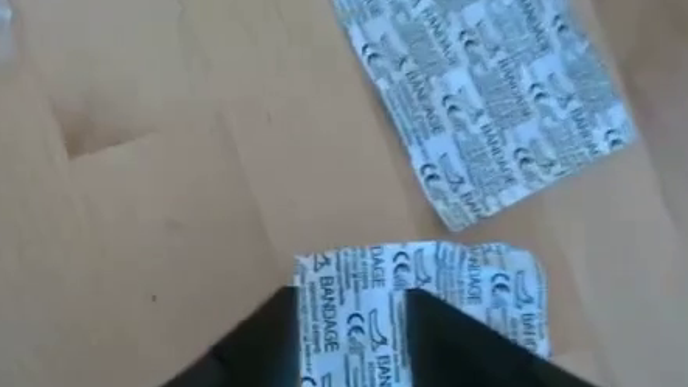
Range to the point at (84, 80) in centimetres? Digits only. 14.7
Range to the point at (97, 58) in centimetres? Digits only. 14.9
Range to the point at (385, 6) in centimetres? Digits only. 17.3
